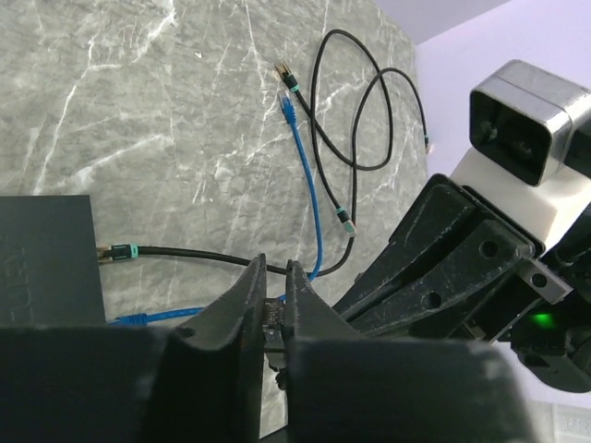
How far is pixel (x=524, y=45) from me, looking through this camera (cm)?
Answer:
approximately 72.6 centimeters
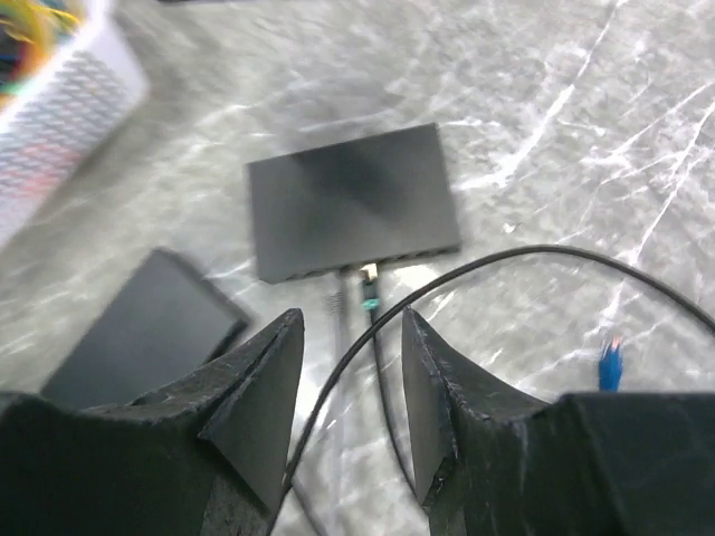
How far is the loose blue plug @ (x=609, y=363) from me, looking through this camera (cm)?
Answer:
approximately 29.5 centimeters
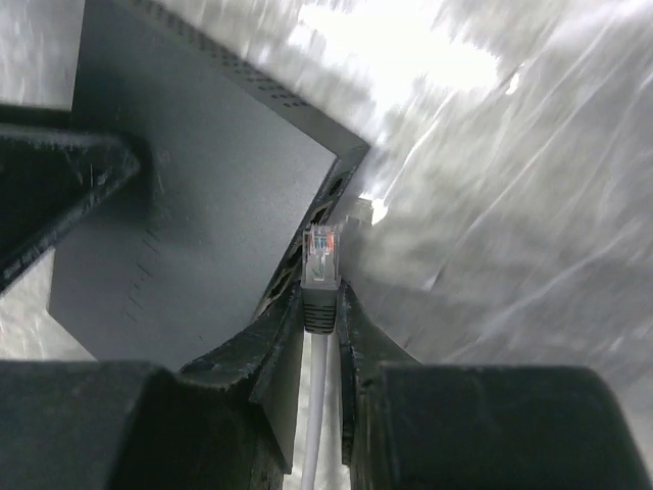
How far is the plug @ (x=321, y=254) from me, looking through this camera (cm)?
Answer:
approximately 13.3 centimeters
